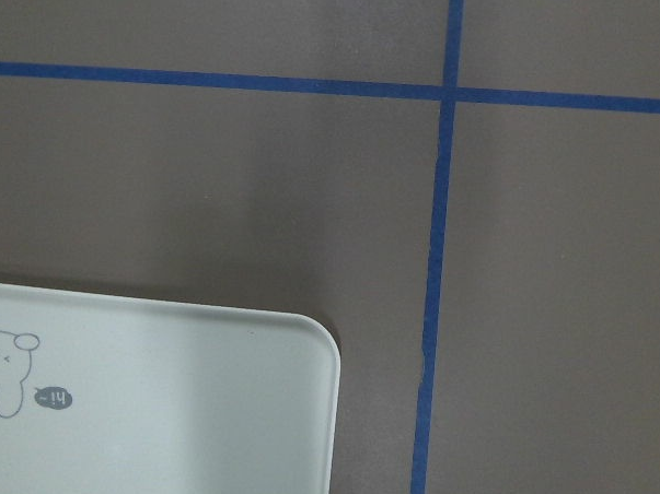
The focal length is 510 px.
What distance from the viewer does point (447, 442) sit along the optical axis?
14.00 inches

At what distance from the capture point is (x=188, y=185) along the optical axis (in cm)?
36.3

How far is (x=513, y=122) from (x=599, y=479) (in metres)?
0.254

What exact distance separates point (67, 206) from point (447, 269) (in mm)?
278

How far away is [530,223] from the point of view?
1.152 feet

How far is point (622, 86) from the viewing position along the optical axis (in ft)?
1.139

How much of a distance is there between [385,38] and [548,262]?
19.4cm

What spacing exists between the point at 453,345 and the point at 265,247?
15.0 centimetres

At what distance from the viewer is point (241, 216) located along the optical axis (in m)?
0.361

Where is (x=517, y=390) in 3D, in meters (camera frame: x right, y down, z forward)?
(0.130, 0.100, 0.353)

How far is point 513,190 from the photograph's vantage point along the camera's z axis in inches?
13.84

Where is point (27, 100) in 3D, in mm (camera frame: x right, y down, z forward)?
(-223, -109, 369)

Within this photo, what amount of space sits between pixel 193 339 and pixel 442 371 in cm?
17.8

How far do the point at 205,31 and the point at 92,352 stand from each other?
0.246 metres

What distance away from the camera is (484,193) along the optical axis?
353 millimetres

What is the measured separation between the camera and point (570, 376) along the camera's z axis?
0.351 metres

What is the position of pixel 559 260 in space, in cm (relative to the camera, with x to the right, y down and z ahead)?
(15.9, 0.9, 35.0)

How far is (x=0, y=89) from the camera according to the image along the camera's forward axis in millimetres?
370
